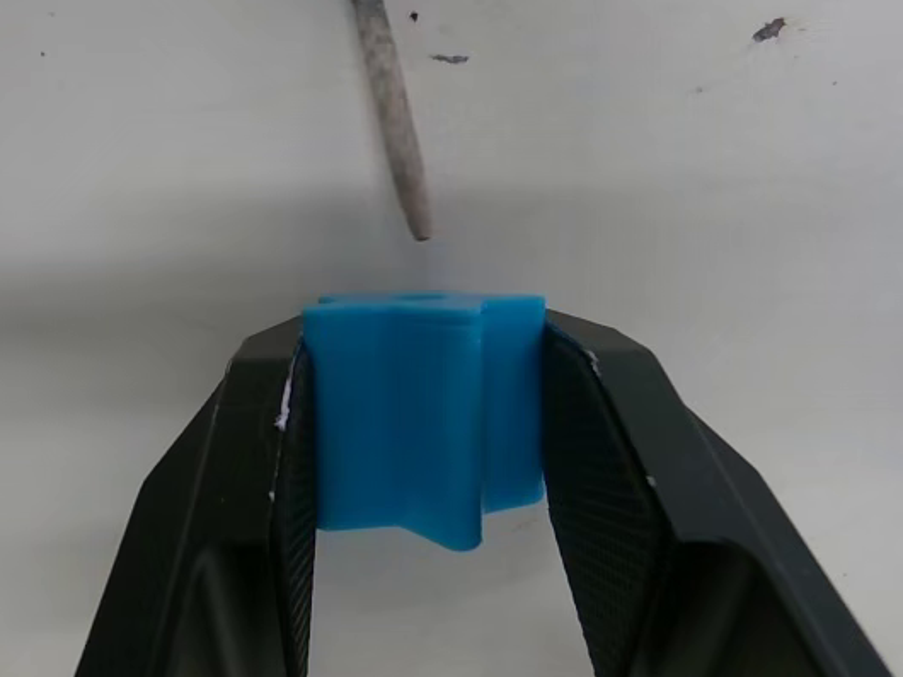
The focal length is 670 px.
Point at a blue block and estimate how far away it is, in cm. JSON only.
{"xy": [428, 379], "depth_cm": 7.9}
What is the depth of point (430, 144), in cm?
11.1
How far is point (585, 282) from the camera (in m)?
0.114
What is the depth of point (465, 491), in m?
0.079
